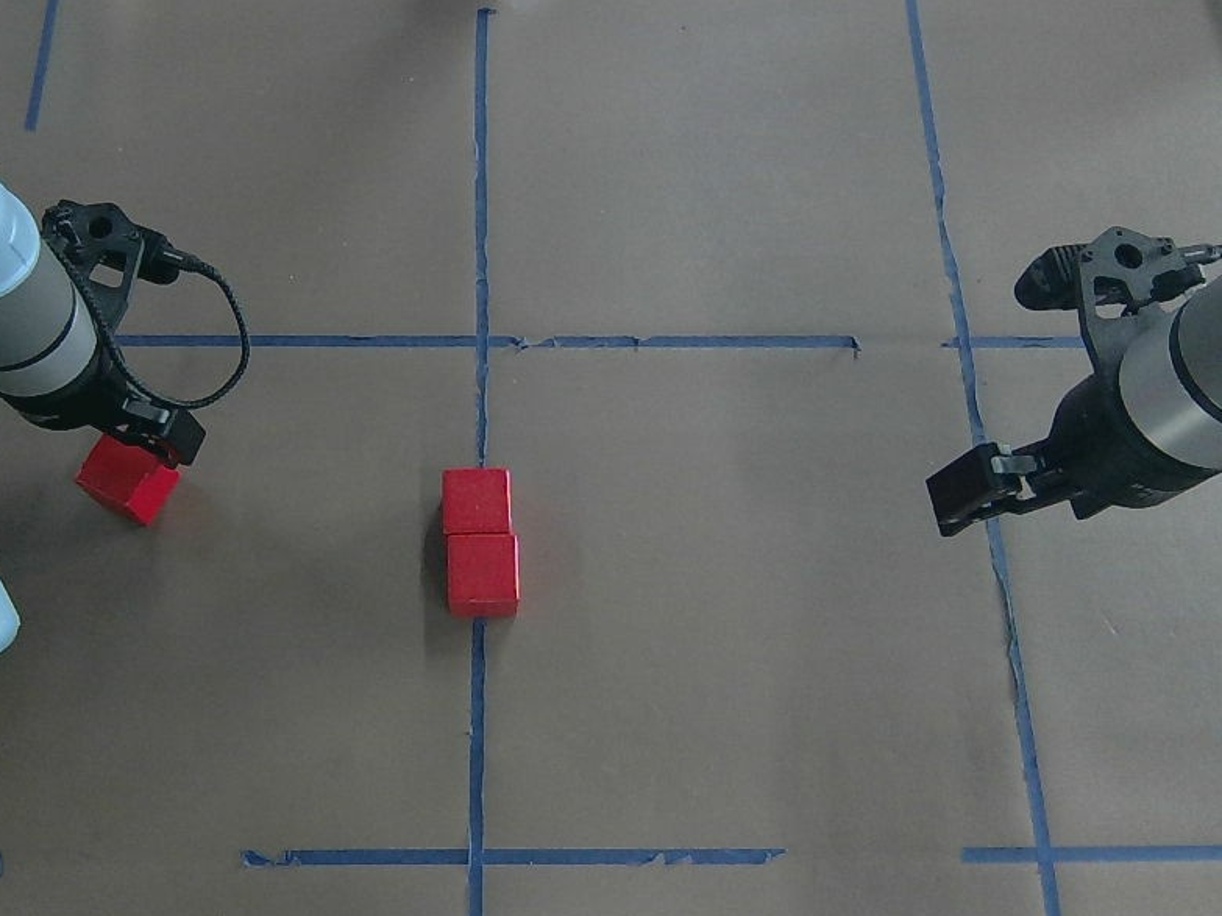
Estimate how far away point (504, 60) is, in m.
0.996
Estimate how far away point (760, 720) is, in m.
0.789
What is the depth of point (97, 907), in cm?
74.0
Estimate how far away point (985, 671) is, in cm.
80.3
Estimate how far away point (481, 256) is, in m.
0.928
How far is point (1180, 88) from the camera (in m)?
0.989
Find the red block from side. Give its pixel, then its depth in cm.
(483, 568), 77.9 cm
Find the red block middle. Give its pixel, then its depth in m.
(475, 498), 0.794 m
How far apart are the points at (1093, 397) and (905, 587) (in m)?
0.308
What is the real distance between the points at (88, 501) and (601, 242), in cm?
46.9
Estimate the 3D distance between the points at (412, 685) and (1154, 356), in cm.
51.4
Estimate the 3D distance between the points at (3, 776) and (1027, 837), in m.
0.721
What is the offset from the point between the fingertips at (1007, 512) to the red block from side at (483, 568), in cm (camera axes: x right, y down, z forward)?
-33.4, 4.3, 8.8
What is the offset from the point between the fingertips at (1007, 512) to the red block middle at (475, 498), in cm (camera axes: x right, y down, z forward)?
-34.0, -0.6, 10.3
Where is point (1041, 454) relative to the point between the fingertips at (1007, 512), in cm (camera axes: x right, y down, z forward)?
-2.8, -3.5, -10.2
